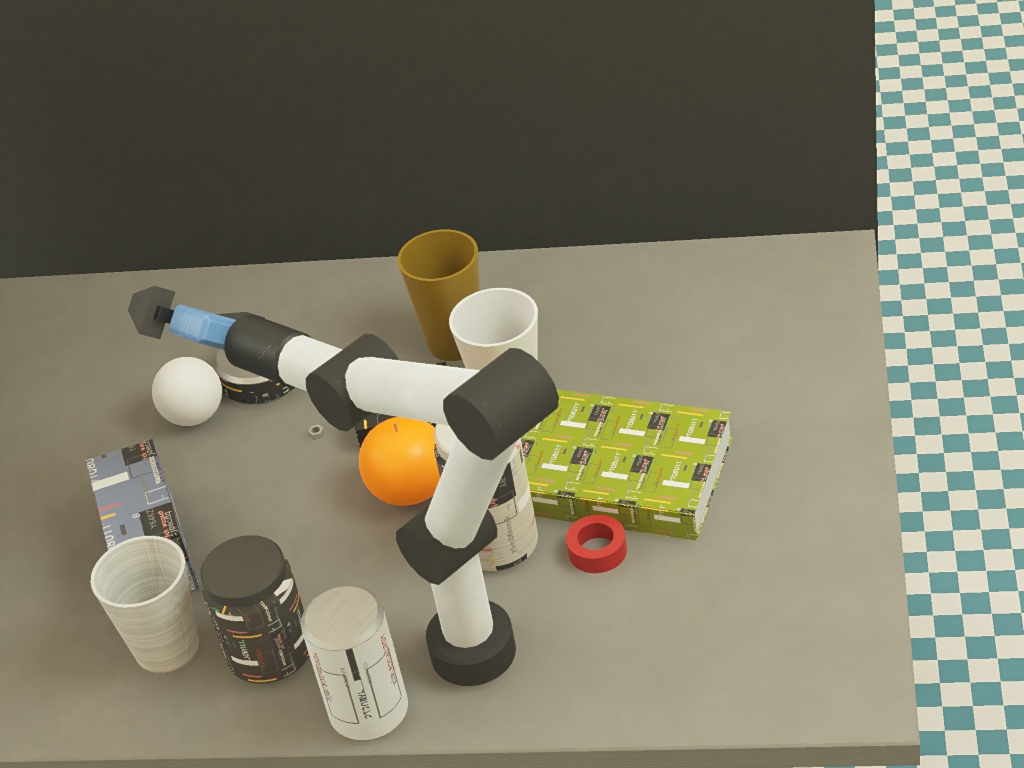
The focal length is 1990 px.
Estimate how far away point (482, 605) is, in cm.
161.4
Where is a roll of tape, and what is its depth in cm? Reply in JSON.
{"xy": [600, 556], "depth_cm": 171.0}
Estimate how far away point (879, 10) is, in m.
3.559
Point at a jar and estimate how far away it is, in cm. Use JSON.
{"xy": [255, 608], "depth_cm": 161.5}
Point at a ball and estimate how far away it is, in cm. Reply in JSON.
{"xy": [186, 391], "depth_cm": 188.8}
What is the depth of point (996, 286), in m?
2.970
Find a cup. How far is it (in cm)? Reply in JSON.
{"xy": [439, 283], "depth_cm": 187.2}
